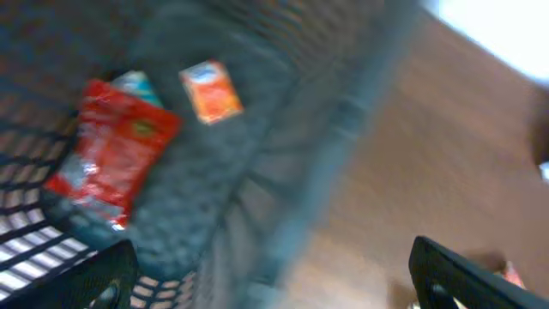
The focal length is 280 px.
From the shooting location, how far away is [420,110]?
0.47 m

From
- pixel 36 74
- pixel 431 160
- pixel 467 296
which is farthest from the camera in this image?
pixel 431 160

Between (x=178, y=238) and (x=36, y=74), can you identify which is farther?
(x=178, y=238)

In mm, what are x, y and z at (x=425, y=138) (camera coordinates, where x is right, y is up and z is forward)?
(252, 28, 468)

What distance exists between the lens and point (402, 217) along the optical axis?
454mm

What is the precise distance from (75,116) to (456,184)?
583 mm

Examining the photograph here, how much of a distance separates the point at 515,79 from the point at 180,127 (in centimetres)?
58.2

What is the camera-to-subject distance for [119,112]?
346 mm

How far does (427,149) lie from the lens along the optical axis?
46.7cm

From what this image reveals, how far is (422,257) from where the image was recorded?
0.289 feet

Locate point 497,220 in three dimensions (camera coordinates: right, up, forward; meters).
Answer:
(0.381, -0.112, 0.474)

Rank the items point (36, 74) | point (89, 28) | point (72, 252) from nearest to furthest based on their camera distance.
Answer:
point (36, 74)
point (89, 28)
point (72, 252)

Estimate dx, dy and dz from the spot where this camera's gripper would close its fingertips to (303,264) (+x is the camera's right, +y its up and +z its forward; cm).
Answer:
(4.4, -13.5, 33.4)

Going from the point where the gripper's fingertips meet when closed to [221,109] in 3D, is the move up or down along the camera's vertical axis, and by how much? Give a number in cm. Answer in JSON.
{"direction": "up", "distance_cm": 9.6}

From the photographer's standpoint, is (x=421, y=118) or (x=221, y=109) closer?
(x=221, y=109)

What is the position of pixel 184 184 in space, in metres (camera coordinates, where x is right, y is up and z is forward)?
(-0.127, -0.040, 0.388)

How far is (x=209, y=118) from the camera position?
0.38 m

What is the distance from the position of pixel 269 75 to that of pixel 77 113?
0.871 ft

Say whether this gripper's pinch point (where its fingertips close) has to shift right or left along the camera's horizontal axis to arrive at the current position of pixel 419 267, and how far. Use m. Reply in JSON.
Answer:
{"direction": "right", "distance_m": 0.048}

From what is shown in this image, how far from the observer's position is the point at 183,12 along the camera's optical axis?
400mm

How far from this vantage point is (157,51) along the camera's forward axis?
393 mm

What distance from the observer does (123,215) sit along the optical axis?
0.36 m

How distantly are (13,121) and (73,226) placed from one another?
0.15m

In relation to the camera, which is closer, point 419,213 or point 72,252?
point 72,252

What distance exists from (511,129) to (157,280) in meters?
0.63

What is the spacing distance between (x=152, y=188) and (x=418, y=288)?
0.36 m

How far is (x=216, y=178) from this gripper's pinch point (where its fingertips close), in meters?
0.31
